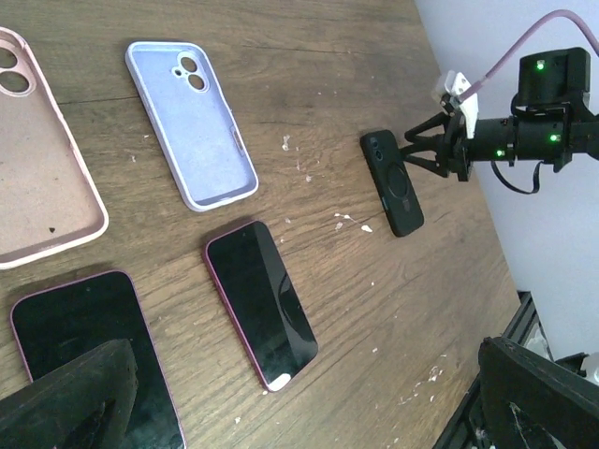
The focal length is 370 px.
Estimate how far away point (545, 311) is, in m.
0.79
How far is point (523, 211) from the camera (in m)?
0.76
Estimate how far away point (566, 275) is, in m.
0.74
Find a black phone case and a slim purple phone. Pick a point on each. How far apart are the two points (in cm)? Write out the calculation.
Black phone case: at (379, 144), depth ≈ 51.0 cm
Slim purple phone: at (244, 262), depth ≈ 32.8 cm
Gap in the image plane ≈ 21.6 cm
Depth gap = 51.0 - 32.8 = 18.2 cm
Distance = sqrt(gap in the image plane^2 + depth gap^2) = sqrt(21.6^2 + 18.2^2) = 28.2 cm
